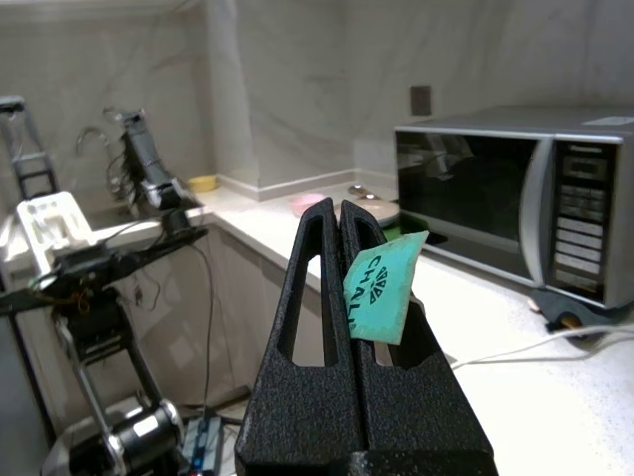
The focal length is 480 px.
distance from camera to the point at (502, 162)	0.83 metres
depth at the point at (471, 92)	1.29 metres
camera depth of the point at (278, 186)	1.70 metres
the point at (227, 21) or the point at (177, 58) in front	the point at (227, 21)
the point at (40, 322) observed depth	1.48 metres
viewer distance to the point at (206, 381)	1.80 metres
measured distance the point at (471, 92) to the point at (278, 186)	0.71 metres
